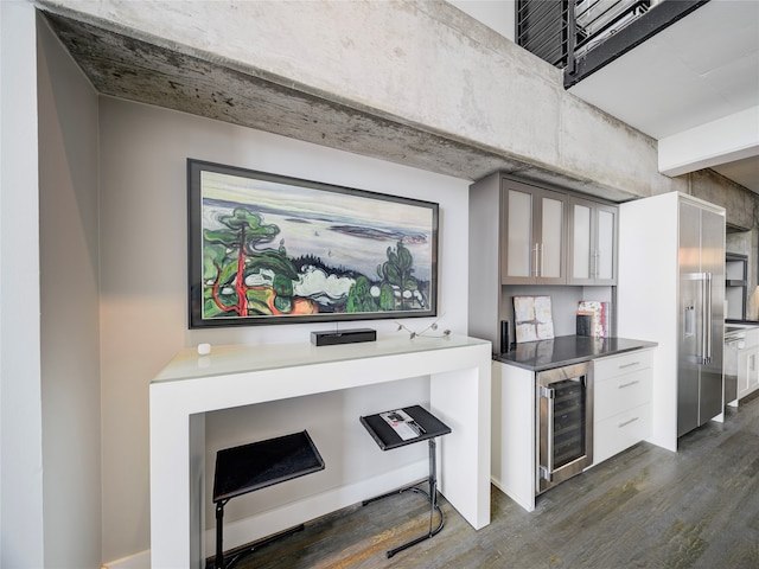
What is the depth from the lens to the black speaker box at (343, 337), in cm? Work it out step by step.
Edges: (310, 339), (377, 334)
Real size across the view ≈ 39.5 cm
Size in pixels = √((377 − 310)² + (339 − 334)²) = 67 px
Focal length ≈ 280 px
Distance from the camera = focal length × real size / size in pixels = 280 × 39.5 / 67 = 165.1 cm
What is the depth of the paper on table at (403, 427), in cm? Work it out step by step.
Edges: (389, 410), (415, 438)
Real size across the view ≈ 23.5 cm
Size in pixels = √((415 − 389)² + (438 − 410)²) = 38 px
Distance from the camera = focal length × real size / size in pixels = 280 × 23.5 / 38 = 173.2 cm
